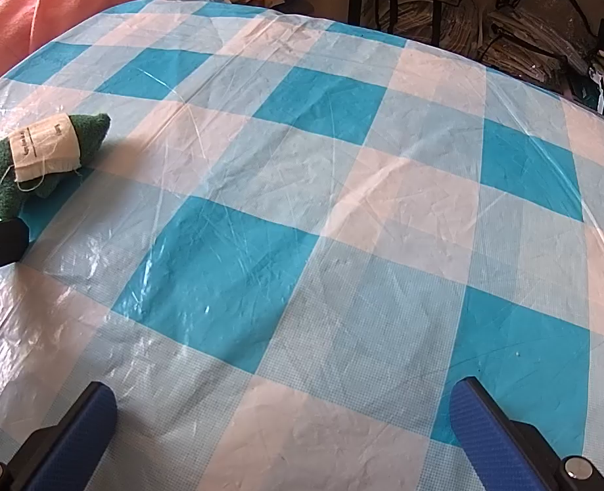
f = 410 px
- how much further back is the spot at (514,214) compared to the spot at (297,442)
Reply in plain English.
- 54 millimeters, approximately.
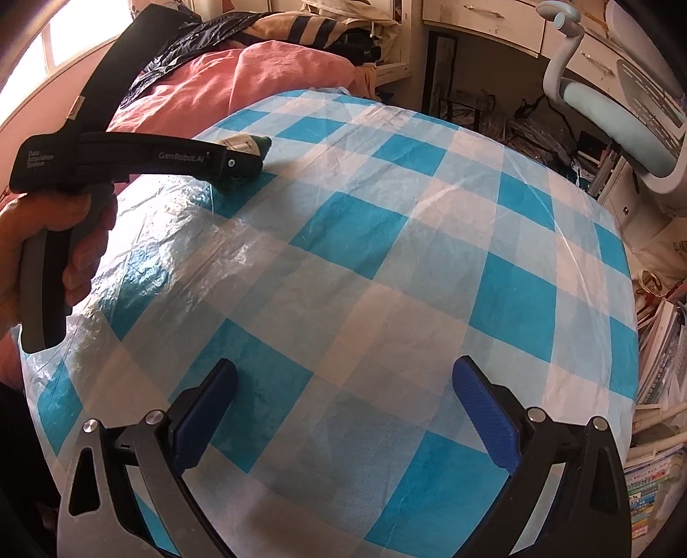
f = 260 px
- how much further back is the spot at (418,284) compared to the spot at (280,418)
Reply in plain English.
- 34 millimeters, approximately.
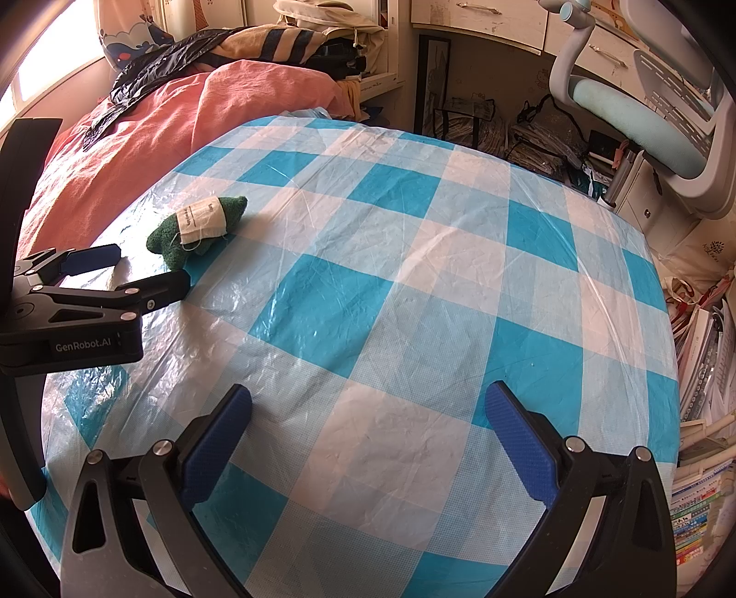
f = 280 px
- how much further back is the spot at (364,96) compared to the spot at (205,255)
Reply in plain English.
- 386 millimeters, approximately.
